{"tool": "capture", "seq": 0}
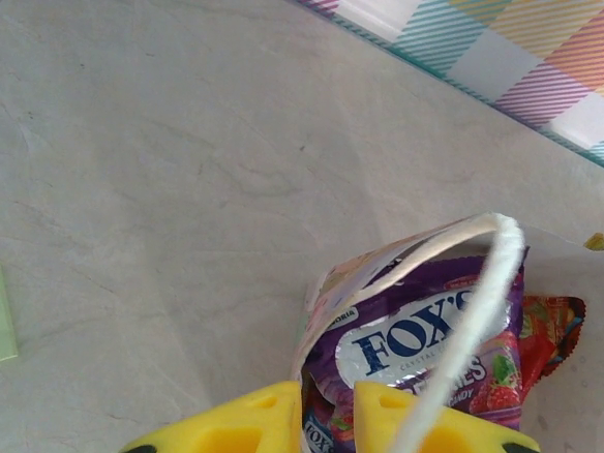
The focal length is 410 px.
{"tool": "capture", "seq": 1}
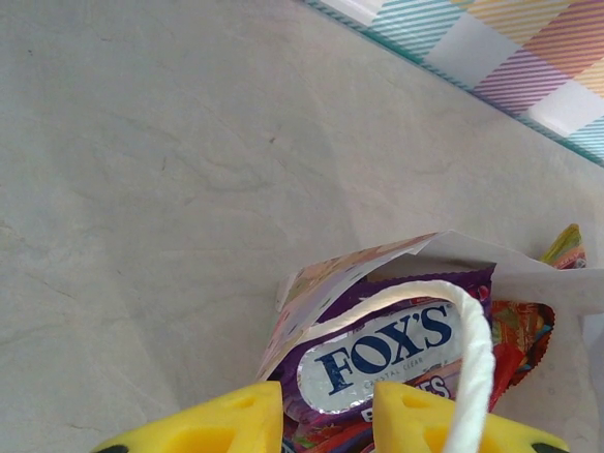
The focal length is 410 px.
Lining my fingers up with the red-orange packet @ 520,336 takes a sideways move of 5 inches to the right.
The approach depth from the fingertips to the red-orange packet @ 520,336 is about 5 inches.
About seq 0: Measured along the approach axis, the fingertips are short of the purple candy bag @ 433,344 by 4 inches.
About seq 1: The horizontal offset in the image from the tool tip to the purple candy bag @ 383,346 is 1 inch to the right.
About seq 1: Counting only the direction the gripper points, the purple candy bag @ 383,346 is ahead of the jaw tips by 4 inches.
